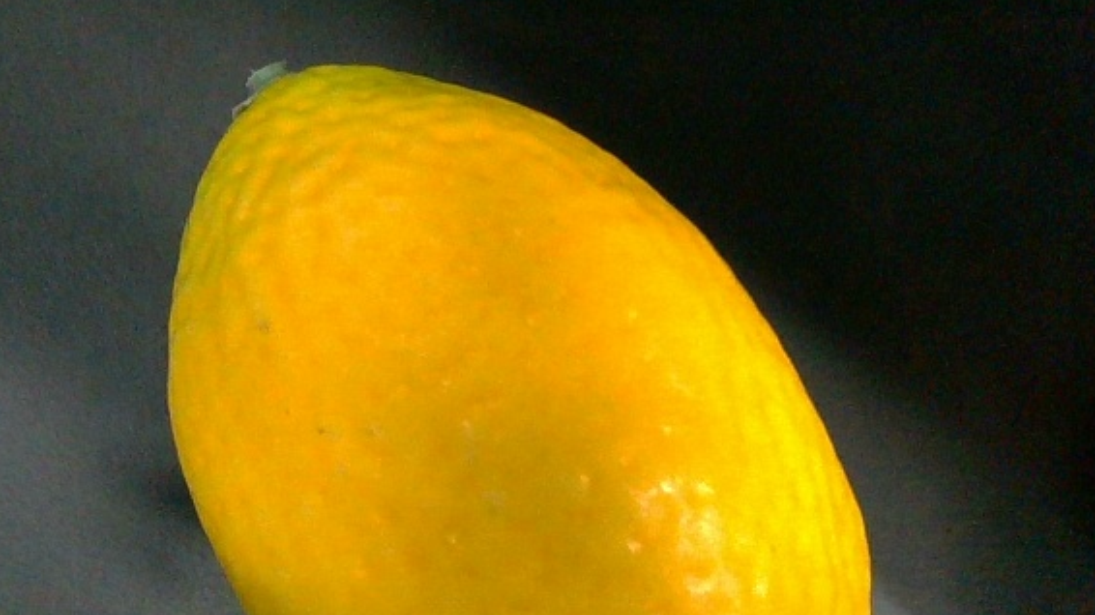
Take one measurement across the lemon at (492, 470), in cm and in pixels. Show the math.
Physical size ~ 5.1 cm
Edge pixels: (241, 601), (768, 327)
Apparent size = sqrt((768 - 241)**2 + (601 - 327)**2) = 594 px
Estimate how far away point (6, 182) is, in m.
0.119
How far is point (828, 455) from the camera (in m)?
0.069
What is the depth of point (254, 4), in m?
0.120
